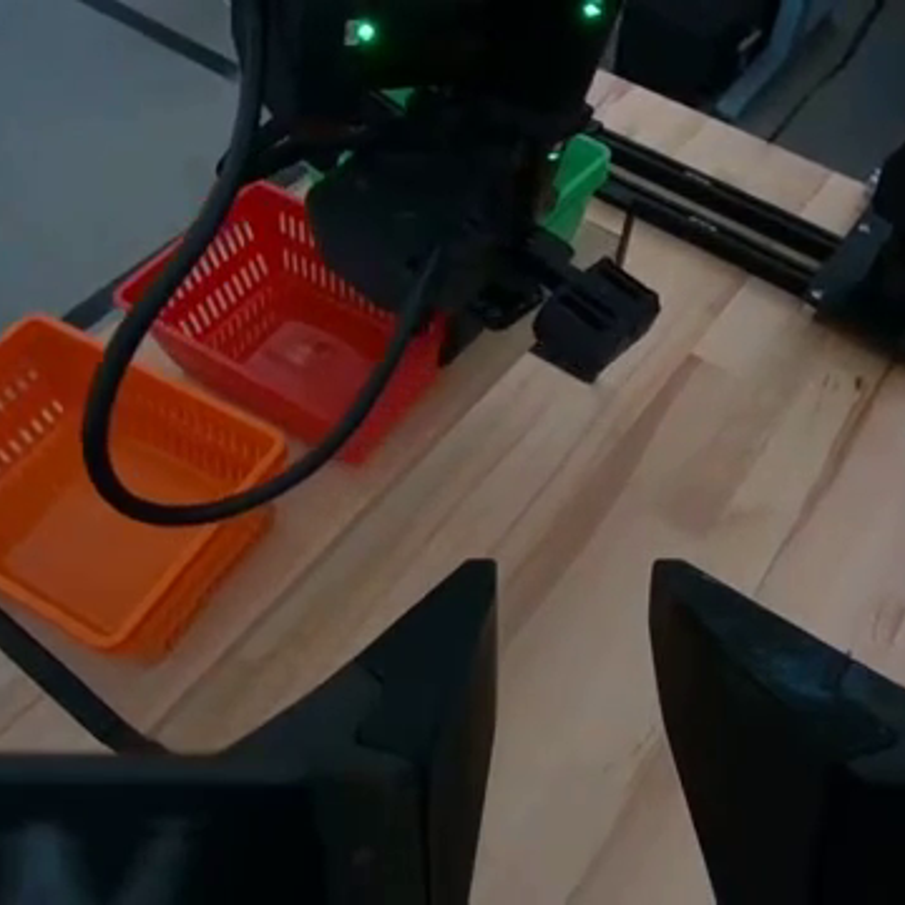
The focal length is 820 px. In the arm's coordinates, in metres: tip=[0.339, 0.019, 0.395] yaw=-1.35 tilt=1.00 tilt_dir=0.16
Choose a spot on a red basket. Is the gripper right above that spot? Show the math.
Red basket: pixel (267, 328)
Going straight down, the gripper lands: below the image
Error right in the image ≈ -0.133 m
Error up in the image ≈ 0.301 m
Image right, in the arm's axes = (cos(yaw), sin(yaw)) = (cos(-1.35), sin(-1.35)) = (0.219, -0.976)
Image up, in the arm's axes = (-sin(yaw), cos(yaw)) = (0.976, 0.219)
Move = error right × image right + error up × image up = -0.133 × (0.219, -0.976) + 0.301 × (0.976, 0.219) = (0.265, 0.196) m
Goal = tip + move = (0.339, 0.019) + (0.265, 0.196) = (0.604, 0.215) m
Distance to move = √(0.265² + 0.196²) = 0.330 m
Lined up (within 0.02 m)? 0.330 ≥ 0.02, so no
